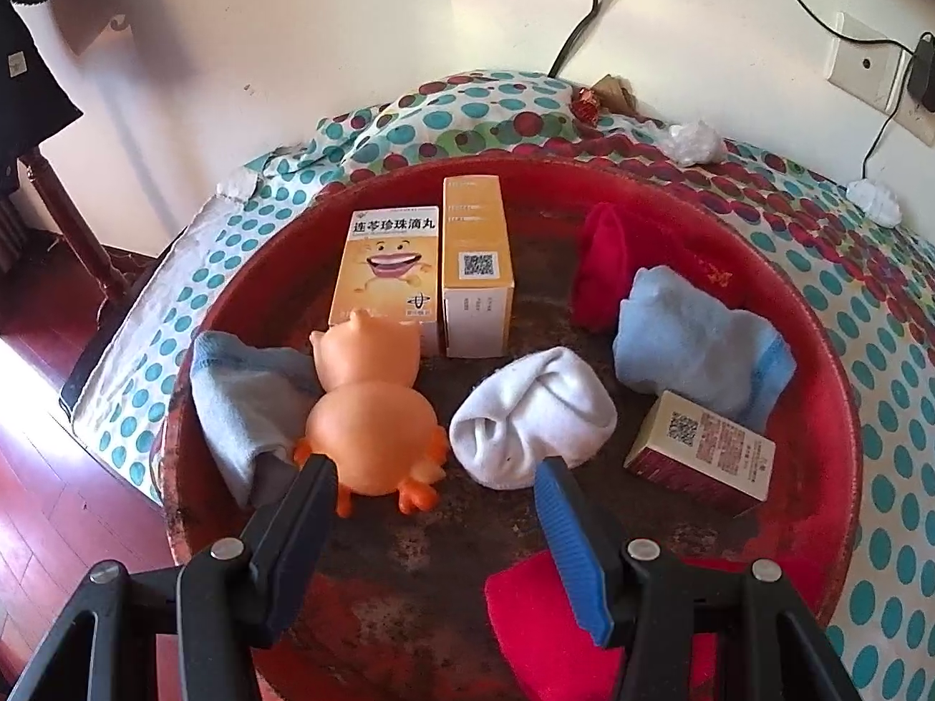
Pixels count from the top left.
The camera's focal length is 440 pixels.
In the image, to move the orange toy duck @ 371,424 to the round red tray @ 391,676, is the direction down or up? down
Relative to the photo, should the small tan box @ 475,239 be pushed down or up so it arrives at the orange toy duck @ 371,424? down
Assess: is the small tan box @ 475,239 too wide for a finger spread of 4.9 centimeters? no
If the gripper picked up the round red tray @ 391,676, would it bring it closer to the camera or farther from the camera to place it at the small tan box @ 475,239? farther
